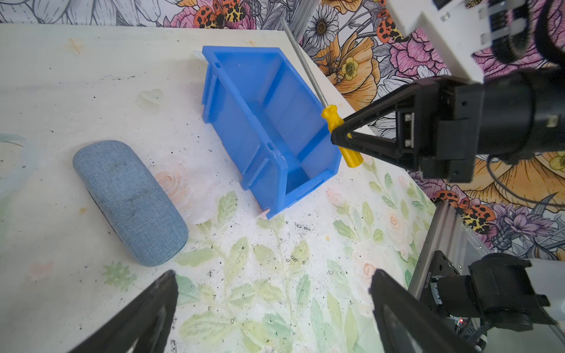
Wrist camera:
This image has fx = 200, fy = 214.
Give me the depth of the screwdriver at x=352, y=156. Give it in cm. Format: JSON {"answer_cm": 21.4}
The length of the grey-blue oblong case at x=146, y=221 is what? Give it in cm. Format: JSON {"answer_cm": 15.6}
